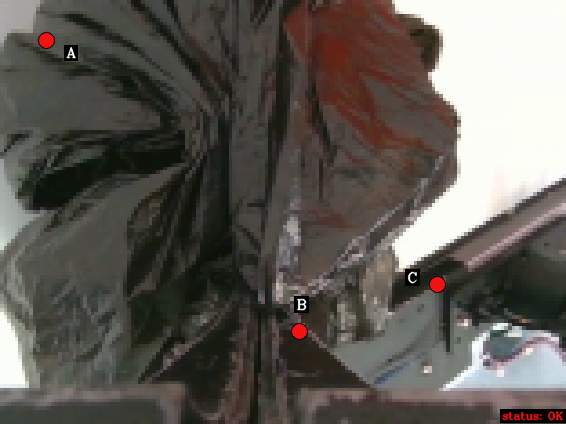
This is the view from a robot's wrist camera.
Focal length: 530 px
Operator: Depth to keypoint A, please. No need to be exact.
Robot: 159 mm
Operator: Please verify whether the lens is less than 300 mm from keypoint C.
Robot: no
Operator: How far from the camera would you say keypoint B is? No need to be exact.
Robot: 104 mm
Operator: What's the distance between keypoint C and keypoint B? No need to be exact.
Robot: 375 mm
